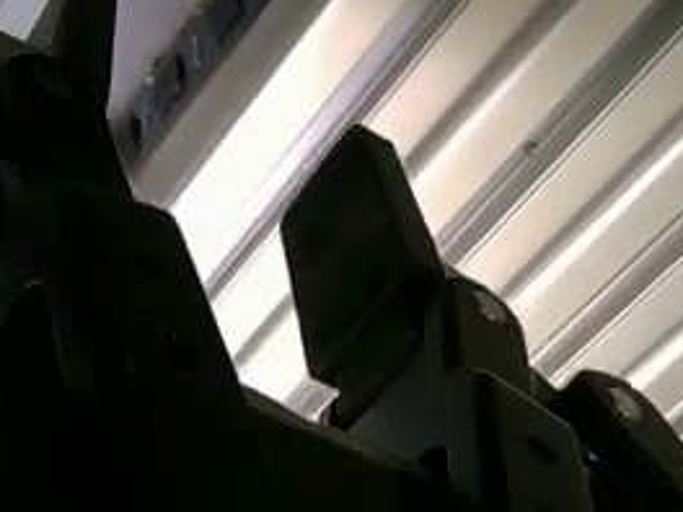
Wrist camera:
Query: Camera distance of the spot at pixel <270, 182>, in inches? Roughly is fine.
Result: 9 in
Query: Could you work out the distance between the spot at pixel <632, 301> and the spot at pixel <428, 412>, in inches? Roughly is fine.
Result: 6 in
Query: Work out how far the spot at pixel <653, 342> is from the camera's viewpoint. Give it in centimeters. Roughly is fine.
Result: 25 cm
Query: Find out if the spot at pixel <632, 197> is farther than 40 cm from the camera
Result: no
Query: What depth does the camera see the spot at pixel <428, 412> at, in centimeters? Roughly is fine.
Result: 11 cm
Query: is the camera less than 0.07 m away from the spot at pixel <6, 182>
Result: no
